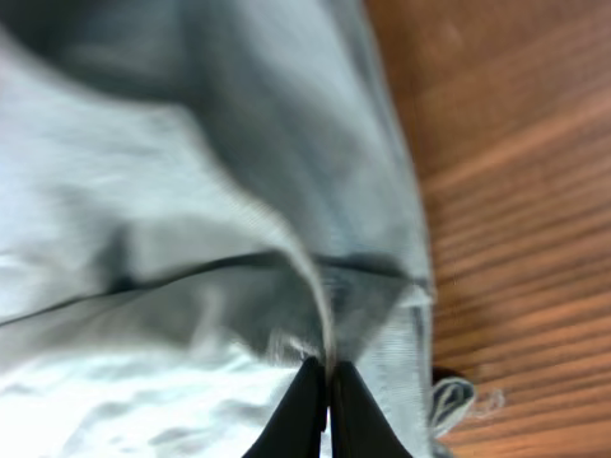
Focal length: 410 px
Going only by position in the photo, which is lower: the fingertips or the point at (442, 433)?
the point at (442, 433)

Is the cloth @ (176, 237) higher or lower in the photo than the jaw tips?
higher

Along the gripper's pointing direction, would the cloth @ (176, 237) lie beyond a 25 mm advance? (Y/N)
Y

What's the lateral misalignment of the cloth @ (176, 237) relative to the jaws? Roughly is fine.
45 mm left

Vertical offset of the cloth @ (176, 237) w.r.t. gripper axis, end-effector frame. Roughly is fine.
18 mm up

